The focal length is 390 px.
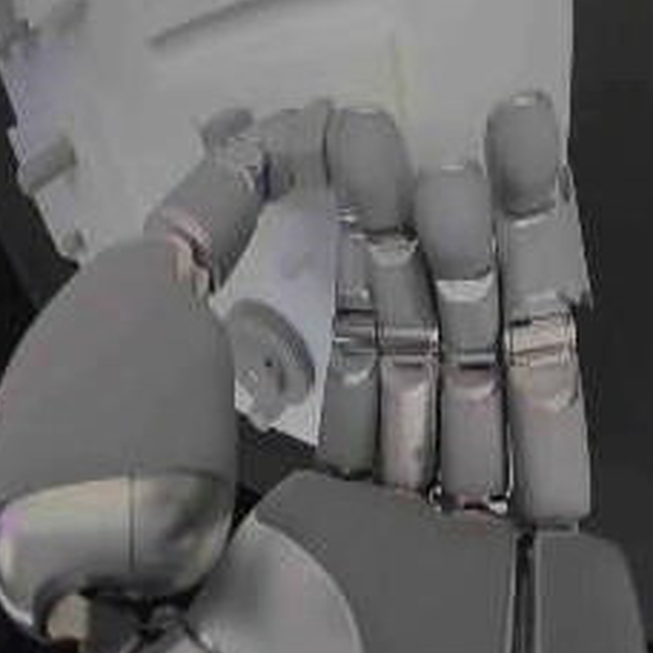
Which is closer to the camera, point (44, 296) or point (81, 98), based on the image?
point (81, 98)

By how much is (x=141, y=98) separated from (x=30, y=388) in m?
0.157

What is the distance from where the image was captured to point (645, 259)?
11.6 cm

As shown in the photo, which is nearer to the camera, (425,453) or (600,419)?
(425,453)

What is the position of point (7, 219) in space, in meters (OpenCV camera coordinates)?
(-0.423, -0.098, 0.410)

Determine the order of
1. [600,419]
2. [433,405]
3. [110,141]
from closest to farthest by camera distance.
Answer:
[433,405] < [600,419] < [110,141]

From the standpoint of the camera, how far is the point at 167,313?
0.203ft

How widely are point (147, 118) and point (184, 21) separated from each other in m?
0.059

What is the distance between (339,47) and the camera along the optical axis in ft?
0.374

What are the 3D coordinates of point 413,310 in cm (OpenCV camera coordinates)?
(2.2, -0.3, 9.9)

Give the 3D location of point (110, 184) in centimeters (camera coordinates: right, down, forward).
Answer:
(-13.3, -6.7, 21.4)

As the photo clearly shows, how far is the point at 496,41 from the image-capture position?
0.097 m

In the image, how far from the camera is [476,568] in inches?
2.75

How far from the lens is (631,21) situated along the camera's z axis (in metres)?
0.079

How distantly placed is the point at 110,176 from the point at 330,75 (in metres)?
0.159

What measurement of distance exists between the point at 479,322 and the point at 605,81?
75 mm

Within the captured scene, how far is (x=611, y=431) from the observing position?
0.547 feet

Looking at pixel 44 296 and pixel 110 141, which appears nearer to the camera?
pixel 110 141

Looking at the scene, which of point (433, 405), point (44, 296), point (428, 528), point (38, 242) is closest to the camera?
point (428, 528)

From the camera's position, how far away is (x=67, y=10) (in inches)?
5.93

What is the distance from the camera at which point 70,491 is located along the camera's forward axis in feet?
0.147

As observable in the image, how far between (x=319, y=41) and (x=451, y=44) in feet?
0.144
